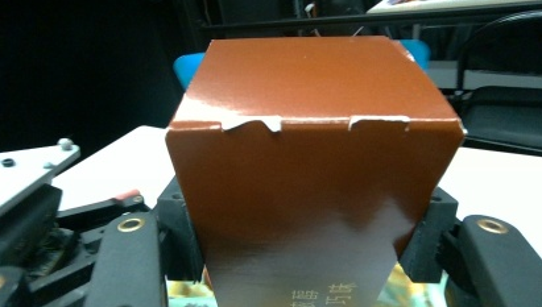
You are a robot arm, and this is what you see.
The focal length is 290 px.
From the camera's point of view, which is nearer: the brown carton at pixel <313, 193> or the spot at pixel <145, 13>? Looks like the brown carton at pixel <313, 193>.
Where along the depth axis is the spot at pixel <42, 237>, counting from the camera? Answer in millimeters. Approximately 142 mm.
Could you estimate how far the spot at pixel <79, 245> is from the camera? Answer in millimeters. The depth is 160 mm.
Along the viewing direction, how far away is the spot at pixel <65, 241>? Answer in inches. Looks like 6.0 in.
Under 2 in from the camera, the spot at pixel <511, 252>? nope
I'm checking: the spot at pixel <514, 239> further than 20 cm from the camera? nope
